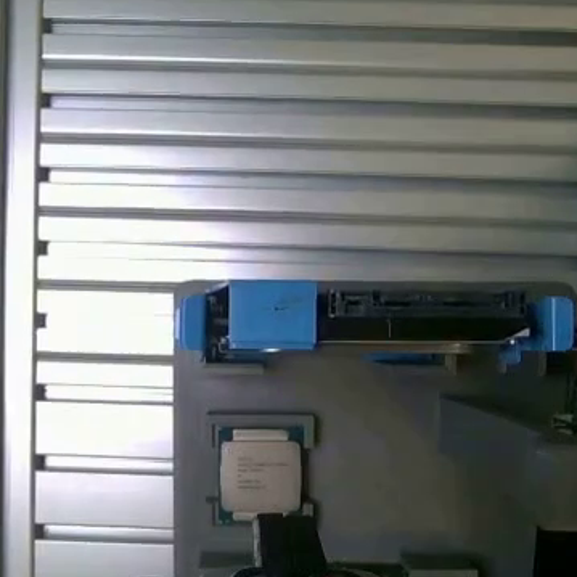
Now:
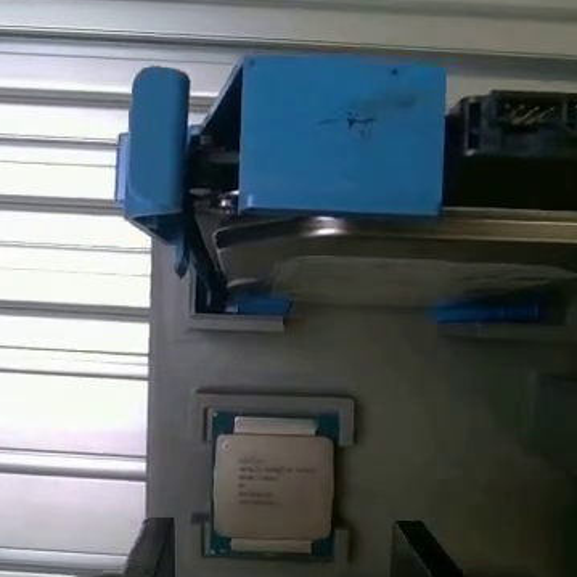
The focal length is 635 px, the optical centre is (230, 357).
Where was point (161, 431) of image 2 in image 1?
[183, 441]
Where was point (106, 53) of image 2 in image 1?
[139, 182]
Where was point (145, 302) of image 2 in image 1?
[170, 352]
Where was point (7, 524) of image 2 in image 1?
[76, 508]
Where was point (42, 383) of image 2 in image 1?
[99, 409]
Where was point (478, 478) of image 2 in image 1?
[402, 467]
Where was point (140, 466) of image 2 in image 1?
[169, 465]
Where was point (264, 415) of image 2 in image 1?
[253, 428]
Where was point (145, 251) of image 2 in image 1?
[169, 317]
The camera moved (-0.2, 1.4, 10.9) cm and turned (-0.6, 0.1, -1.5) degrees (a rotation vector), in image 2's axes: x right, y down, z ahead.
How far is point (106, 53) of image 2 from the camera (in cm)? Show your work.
Same point in image 1: (139, 182)
Lens distortion: small
With the camera's turn undone = (139, 182) rotated by (0.6, -0.1, 1.5) degrees = (142, 172)
Disparity in y = 172 - 53 = 119 px
Pixels from centre = 172 - 357 = -185 px
Depth = (focal length * move down - pixels from centre * move ahead) / disparity = (635 * 1.4 - (-185) * 10.9) / 119 = (889 - (-2016.5)) / 119 = 2905.5 / 119 = 24.4 cm
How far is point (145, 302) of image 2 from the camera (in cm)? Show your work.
Same point in image 1: (170, 352)
Lens distortion: small
With the camera's turn undone = (170, 352) rotated by (0.6, -0.1, 1.5) degrees = (169, 344)
Disparity in y = 344 - 302 = 42 px
Pixels from centre = 344 - 357 = -13 px
Depth = (focal length * move down - pixels from centre * move ahead) / disparity = (635 * 1.4 - (-13) * 10.9) / 42 = (889 - (-141.7)) / 42 = 1030.7 / 42 = 24.5 cm
